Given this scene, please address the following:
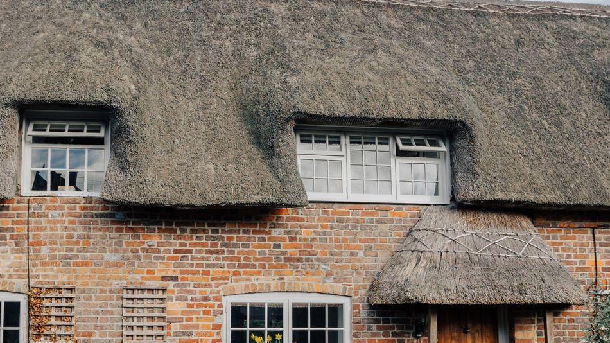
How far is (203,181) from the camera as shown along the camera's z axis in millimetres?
9328

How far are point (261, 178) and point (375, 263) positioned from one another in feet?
6.58

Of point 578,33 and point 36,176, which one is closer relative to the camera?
point 36,176

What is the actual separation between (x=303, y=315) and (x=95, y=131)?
3.76 m

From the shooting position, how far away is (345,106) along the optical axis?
9.93 meters

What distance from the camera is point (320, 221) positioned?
9.97 m

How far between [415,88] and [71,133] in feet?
15.6

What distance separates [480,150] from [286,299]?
11.1 ft

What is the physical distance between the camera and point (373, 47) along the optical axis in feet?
36.6

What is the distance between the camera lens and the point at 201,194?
9.23 m

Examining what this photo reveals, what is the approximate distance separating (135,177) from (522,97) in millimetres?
6046

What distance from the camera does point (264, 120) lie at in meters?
9.91

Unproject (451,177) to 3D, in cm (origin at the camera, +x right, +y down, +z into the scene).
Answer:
(206, 10, 1034)

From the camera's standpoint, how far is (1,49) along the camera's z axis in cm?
1081

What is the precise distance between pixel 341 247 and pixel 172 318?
2463 mm

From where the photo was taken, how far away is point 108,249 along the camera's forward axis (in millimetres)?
9533

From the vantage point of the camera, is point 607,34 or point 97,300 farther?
point 607,34

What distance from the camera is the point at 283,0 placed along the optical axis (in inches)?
488

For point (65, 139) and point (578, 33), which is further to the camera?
point (578, 33)

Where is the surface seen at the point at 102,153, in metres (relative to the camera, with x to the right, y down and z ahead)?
(-2.74, -0.23, 9.91)

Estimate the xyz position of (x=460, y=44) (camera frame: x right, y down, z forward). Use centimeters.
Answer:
(256, -208, 1232)
